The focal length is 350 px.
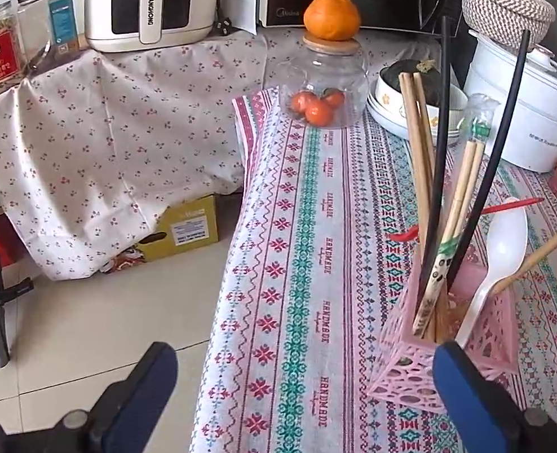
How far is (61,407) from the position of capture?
47.2cm

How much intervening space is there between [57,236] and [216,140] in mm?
352

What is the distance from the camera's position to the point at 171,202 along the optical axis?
23.31 inches

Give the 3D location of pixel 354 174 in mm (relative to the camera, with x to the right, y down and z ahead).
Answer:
(94, -65, 422)

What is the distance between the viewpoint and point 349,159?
444mm

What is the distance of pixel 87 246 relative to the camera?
0.549 metres

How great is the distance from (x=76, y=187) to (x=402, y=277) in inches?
21.10

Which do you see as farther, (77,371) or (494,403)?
(77,371)

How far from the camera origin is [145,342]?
581 millimetres

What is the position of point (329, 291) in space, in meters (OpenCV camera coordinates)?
(0.045, 0.058, 0.304)

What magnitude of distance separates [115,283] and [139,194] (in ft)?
0.694

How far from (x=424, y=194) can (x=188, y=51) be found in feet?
1.605

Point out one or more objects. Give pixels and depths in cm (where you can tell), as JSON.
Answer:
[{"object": "white spoon", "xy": [499, 254], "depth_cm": 18.6}, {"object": "patterned tablecloth", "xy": [319, 294], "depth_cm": 30.2}, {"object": "white pot", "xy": [539, 108], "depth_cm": 38.3}, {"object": "squash", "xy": [394, 76]}, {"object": "red utensil", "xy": [488, 212]}, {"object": "pink lattice utensil holder", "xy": [410, 361], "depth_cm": 18.7}]

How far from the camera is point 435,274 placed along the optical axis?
0.185 meters

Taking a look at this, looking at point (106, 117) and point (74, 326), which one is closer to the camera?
point (106, 117)

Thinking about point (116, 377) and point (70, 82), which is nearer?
point (70, 82)

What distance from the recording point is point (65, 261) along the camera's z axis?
589 mm

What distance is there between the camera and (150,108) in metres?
0.552
